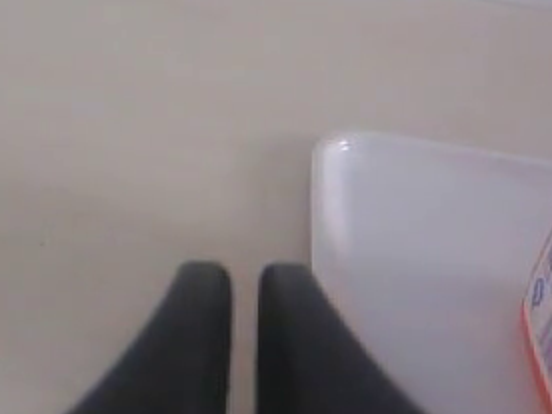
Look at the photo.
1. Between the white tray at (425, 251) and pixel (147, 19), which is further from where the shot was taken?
That's pixel (147, 19).
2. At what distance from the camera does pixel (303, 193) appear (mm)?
I'd estimate 462 mm.
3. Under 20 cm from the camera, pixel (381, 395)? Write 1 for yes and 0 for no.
1
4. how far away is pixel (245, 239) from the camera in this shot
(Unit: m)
Looks like 0.427 m.
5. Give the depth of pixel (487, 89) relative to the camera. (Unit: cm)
It's roughly 57.7 cm from the lens.
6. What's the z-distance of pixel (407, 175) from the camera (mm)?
Looks like 484 mm.
